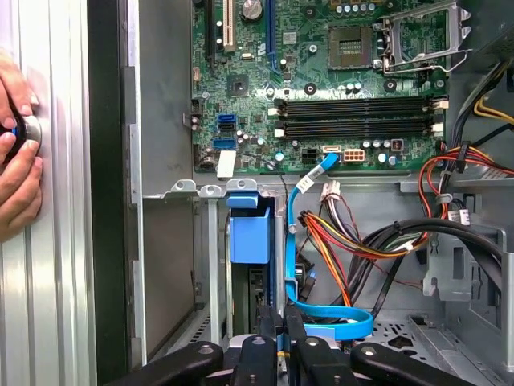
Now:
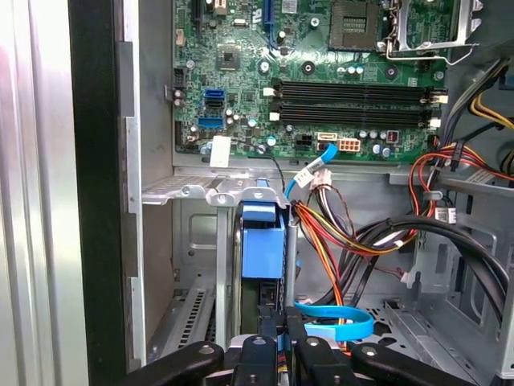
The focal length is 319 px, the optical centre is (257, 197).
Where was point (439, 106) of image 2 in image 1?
[444, 113]
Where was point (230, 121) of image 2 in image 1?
[240, 140]
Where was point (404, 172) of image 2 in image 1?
[415, 180]
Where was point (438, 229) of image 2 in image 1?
[445, 228]
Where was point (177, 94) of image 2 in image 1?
[194, 120]
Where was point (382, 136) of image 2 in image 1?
[386, 144]
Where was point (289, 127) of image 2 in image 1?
[294, 142]
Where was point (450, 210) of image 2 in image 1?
[461, 211]
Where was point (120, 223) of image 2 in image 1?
[123, 212]
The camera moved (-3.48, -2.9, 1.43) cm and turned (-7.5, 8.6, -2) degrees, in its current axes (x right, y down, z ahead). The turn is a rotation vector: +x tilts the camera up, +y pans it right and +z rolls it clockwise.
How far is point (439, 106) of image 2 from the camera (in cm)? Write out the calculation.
Match in image 1: (444, 113)
Lens distortion: small
Without the rotation = (444, 113) rotated by (7.5, -8.6, 2) degrees = (394, 80)
Disparity in x = 394 - 439 = -45 px
Pixels from centre = 394 - 257 = 137 px
Depth = (focal length * move right - pixels from centre * move ahead) / disparity = (319 * (-3.48) - 137 * 1.43) / (-45) = (-1110.12 - 195.91) / (-45) = -1306.03 / (-45) = 29.0 cm
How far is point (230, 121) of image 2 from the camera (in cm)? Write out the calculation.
Match in image 1: (240, 140)
Lens distortion: small
Without the rotation = (240, 140) rotated by (7.5, -8.6, 2) degrees = (193, 93)
Disparity in x = 193 - 230 = -37 px
Pixels from centre = 193 - 257 = -64 px
Depth = (focal length * move right - pixels from centre * move ahead) / disparity = (319 * (-3.48) - (-64) * 1.43) / (-37) = (-1110.12 - (-91.52)) / (-37) = -1018.6 / (-37) = 27.5 cm
